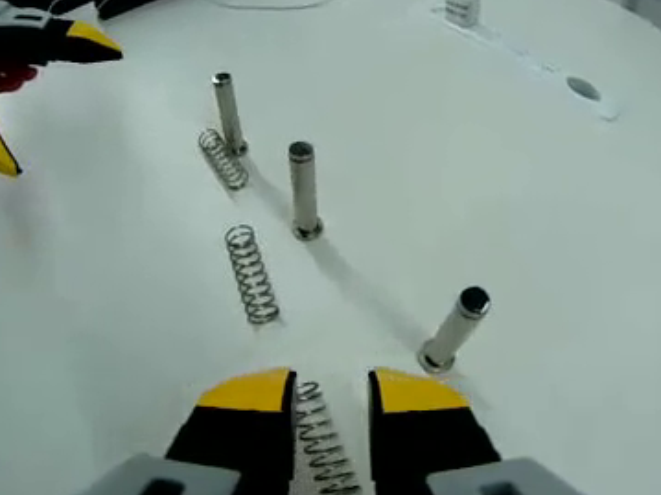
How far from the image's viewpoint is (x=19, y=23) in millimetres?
174

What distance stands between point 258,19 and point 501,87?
0.931 ft

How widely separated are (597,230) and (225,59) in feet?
1.132

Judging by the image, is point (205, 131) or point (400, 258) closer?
point (400, 258)

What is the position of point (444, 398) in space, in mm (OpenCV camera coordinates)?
(29, 39, 91)

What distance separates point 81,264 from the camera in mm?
194

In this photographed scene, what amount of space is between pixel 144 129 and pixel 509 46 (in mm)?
381

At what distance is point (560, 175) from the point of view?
237 millimetres

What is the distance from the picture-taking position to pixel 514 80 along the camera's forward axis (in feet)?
1.023

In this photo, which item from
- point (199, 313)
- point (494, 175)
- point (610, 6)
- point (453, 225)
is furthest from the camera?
point (610, 6)

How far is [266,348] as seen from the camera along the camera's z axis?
172 mm

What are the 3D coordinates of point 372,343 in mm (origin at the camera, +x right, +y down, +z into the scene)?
(19, 44, 174)

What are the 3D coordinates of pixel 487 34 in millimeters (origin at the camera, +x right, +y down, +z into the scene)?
(185, -242, 374)

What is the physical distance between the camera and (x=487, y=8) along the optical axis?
43.0cm

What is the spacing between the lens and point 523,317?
0.178m

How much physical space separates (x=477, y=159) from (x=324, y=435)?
7.74 inches

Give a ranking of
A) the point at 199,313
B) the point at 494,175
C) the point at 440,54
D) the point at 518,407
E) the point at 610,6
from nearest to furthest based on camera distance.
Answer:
the point at 518,407 < the point at 199,313 < the point at 494,175 < the point at 440,54 < the point at 610,6

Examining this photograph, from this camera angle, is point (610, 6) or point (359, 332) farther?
point (610, 6)

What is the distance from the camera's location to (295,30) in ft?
1.203

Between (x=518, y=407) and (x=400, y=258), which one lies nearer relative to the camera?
(x=518, y=407)

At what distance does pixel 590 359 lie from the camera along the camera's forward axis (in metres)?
0.161

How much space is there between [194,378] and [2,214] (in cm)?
20.7

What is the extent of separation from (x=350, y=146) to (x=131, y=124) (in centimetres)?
17.8
